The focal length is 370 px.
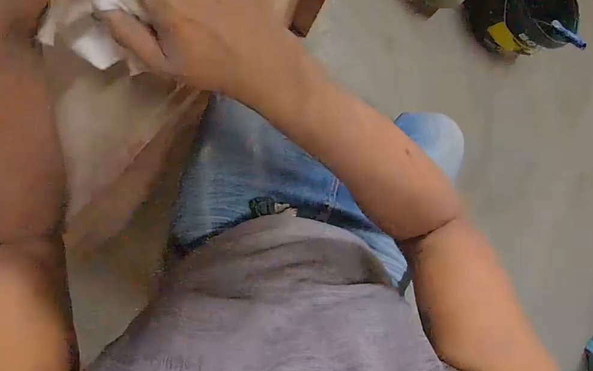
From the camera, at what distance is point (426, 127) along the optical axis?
2.070 feet

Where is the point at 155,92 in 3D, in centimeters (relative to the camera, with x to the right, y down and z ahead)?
(-14.4, -9.5, 35.2)

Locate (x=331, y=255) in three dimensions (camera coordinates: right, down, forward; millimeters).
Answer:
(39, 75, 390)

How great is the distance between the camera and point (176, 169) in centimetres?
49.6

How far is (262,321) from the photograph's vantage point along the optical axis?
0.965 feet

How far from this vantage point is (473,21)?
948 millimetres

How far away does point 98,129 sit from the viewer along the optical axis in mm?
341

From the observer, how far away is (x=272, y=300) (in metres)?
0.328

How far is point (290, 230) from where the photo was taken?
1.403ft

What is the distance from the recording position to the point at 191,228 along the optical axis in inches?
19.38

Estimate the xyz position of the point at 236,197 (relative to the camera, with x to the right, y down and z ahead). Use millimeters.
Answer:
(-82, 17, 502)

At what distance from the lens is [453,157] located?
62.2 cm
